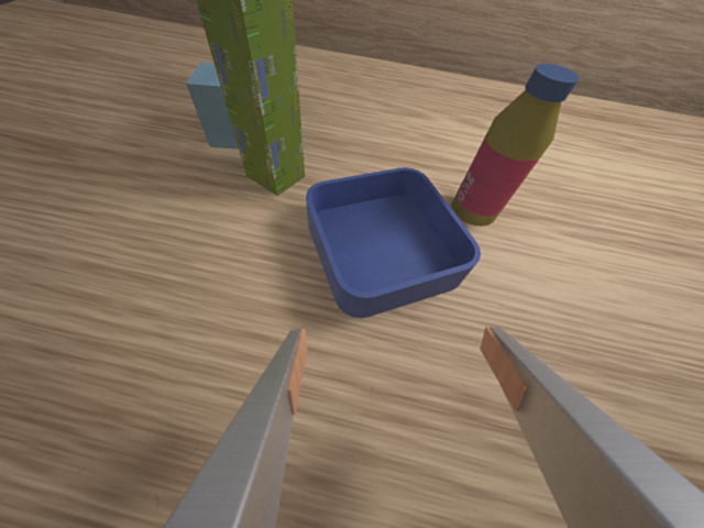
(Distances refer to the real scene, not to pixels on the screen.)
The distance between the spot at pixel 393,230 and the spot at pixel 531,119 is 137 mm.
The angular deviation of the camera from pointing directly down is 34 deg.
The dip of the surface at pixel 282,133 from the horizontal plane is 90 deg.
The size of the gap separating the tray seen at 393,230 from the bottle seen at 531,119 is 33 mm.
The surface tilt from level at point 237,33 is 90 deg.
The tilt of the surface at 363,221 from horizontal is 0 deg.
